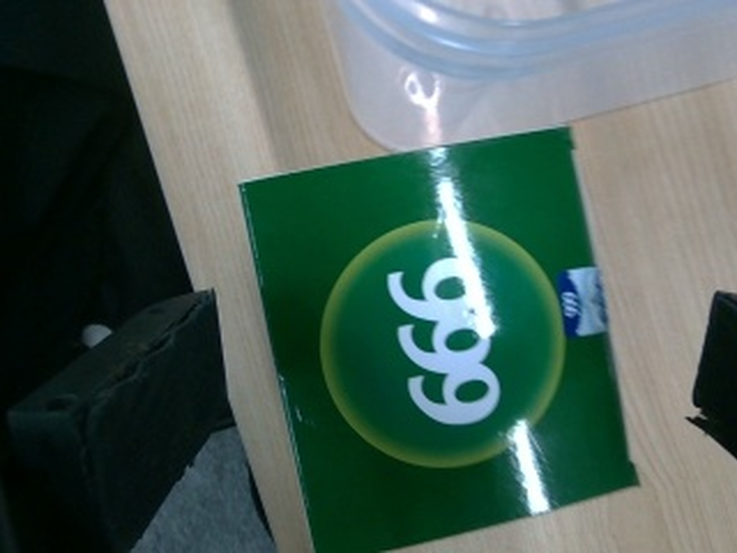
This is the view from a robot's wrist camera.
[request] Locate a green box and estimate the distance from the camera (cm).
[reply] <441, 339>, 11.0cm
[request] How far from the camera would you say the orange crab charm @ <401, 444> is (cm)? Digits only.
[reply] not found
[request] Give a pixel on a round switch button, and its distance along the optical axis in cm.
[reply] not in view
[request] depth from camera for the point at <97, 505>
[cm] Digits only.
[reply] 6.1
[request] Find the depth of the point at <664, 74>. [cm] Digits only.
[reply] 19.1
